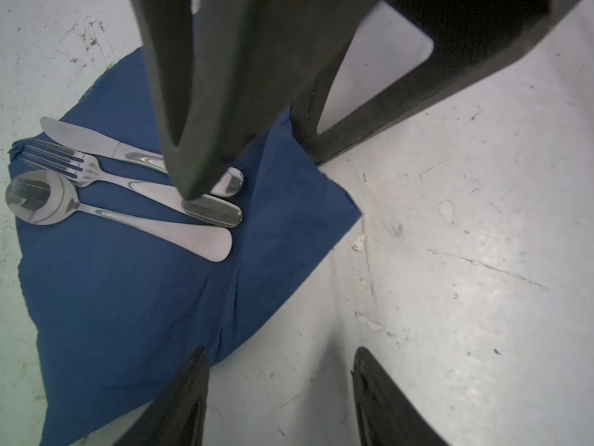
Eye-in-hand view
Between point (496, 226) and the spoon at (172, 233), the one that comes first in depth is point (496, 226).
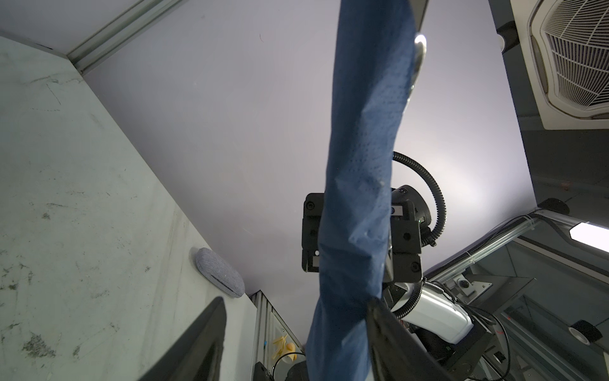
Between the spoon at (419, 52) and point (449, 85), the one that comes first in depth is the spoon at (419, 52).
